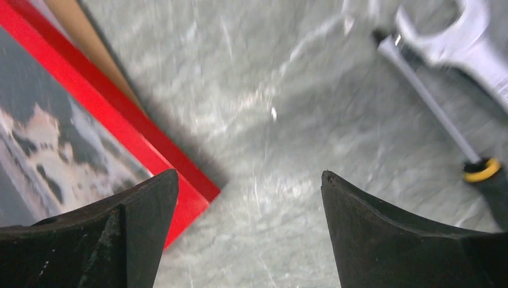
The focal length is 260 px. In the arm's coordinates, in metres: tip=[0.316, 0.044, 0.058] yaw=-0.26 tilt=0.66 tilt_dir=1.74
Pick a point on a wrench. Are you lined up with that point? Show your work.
Wrench: pixel (459, 48)
Going straight down, the gripper lands at: (272, 150)
Gap right in the picture ≈ 0.107 m
Gap up in the picture ≈ 0.070 m
Picture right, in the arm's axes = (cos(yaw), sin(yaw)) = (cos(-0.26), sin(-0.26)) = (0.966, -0.257)
Picture up, in the arm's axes = (-sin(yaw), cos(yaw)) = (0.257, 0.966)
Move = gap right * picture right + gap up * picture up = 0.107 * (0.966, -0.257) + 0.070 * (0.257, 0.966) = (0.121, 0.040) m
New position = tip + move = (0.316, 0.044) + (0.121, 0.040) = (0.437, 0.084) m
Length of the move = sqrt(0.121^2 + 0.040^2) = 0.127 m
Lined up (within 0.02 m)? 0.127 >= 0.02, so no
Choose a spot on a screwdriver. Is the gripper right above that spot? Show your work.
Screwdriver: pixel (484, 170)
Going straight down, the gripper lands at: (272, 150)
Gap right in the picture ≈ 0.126 m
Gap up in the picture ≈ 0.004 m
Picture right, in the arm's axes = (cos(yaw), sin(yaw)) = (cos(-0.26), sin(-0.26)) = (0.966, -0.257)
Picture up, in the arm's axes = (-sin(yaw), cos(yaw)) = (0.257, 0.966)
Move = gap right * picture right + gap up * picture up = 0.126 * (0.966, -0.257) + 0.004 * (0.257, 0.966) = (0.123, -0.029) m
New position = tip + move = (0.316, 0.044) + (0.123, -0.029) = (0.439, 0.015) m
Length of the move = sqrt(0.123^2 + (-0.029)^2) = 0.126 m
Lined up (within 0.02 m)? 0.126 >= 0.02, so no
